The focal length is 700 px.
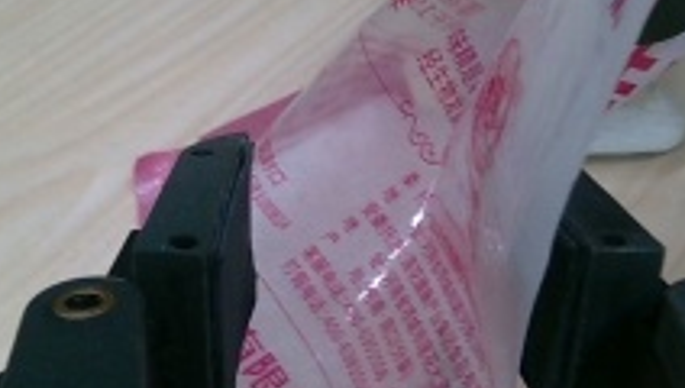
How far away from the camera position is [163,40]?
10.56 inches

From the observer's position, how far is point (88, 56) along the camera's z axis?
263 mm

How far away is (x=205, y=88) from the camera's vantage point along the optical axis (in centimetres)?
25.3

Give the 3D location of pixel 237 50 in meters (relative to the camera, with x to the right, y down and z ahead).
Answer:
(-0.040, -0.055, 0.265)

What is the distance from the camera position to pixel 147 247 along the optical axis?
78mm

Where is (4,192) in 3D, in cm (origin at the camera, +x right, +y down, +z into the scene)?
(-11.0, -0.1, 22.4)

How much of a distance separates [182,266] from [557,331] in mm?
44

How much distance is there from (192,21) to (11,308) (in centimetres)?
13.2

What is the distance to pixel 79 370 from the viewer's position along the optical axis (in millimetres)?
64

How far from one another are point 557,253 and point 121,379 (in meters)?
0.050

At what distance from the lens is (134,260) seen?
0.078 m

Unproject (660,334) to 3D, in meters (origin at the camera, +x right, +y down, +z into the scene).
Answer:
(0.034, 0.015, 0.075)

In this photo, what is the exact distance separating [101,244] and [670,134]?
7.19 inches

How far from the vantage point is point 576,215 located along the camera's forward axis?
0.277ft

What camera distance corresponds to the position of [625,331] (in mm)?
79

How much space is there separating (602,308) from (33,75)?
9.25 inches

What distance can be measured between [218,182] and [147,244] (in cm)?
1.6

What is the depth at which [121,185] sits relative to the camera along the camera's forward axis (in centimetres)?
22.6
